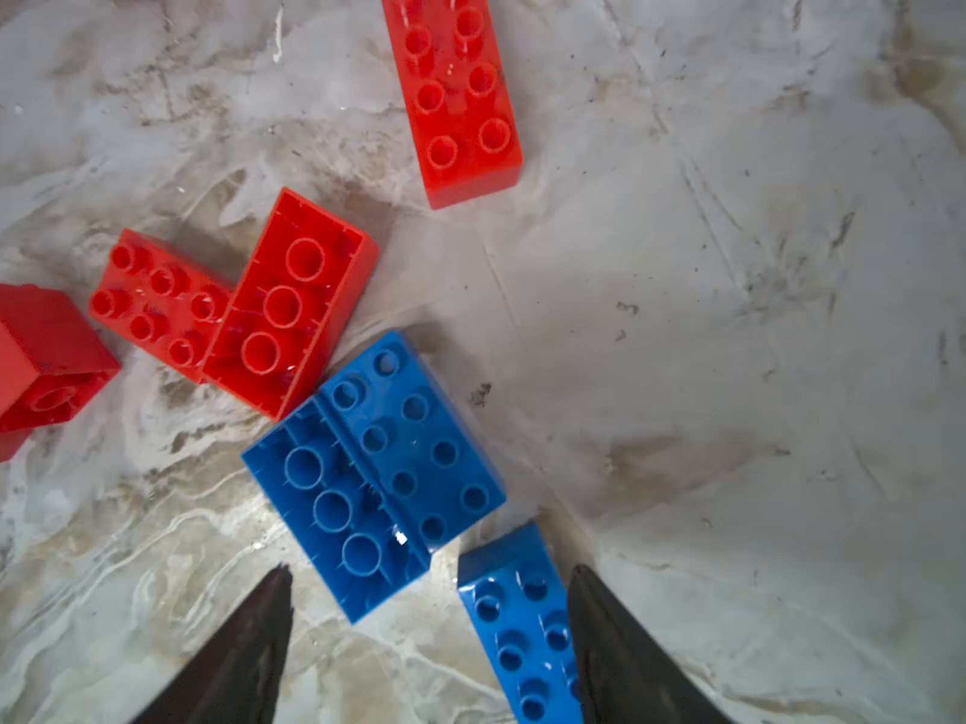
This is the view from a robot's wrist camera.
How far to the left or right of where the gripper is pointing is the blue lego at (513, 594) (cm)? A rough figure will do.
Right 3 centimeters.
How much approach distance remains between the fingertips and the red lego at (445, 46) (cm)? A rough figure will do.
~9 centimeters.
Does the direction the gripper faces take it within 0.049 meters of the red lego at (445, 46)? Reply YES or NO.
NO.
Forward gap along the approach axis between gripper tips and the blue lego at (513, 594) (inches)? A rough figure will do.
~1 inch.
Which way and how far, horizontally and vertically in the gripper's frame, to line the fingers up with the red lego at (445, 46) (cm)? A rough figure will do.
It's 1 centimeter to the right and 11 centimeters up.
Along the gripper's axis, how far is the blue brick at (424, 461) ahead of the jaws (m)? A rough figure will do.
~0.04 meters.
